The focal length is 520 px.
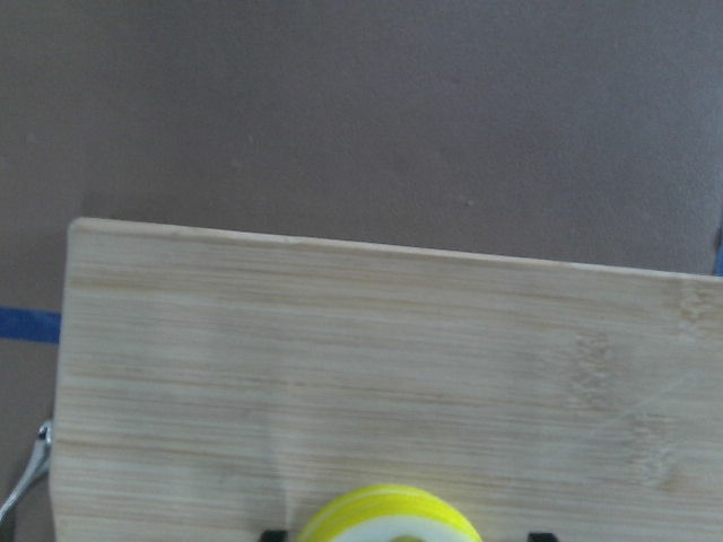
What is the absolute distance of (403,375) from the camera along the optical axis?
15.5cm

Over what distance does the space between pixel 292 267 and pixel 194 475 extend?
0.07 metres

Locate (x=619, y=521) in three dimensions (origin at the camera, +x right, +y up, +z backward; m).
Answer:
(0.080, -0.078, -0.161)

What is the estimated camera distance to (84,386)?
15.4cm

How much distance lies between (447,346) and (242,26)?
0.12 metres

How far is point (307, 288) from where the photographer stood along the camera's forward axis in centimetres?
15.3

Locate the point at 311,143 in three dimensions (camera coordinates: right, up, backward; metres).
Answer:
(-0.017, 0.041, -0.170)

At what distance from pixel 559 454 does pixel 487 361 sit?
37mm

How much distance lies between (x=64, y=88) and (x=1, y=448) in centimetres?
12.0

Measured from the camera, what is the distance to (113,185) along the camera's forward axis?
17.0 cm

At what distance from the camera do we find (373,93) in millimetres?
170

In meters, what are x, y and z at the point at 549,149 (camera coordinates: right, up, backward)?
(0.061, 0.039, -0.170)

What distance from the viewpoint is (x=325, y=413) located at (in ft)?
0.51

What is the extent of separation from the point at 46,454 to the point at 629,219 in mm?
205

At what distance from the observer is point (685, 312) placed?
0.508 feet

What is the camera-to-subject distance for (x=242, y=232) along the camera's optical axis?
155mm

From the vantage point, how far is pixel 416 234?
0.559 feet

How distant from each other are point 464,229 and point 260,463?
9.7cm
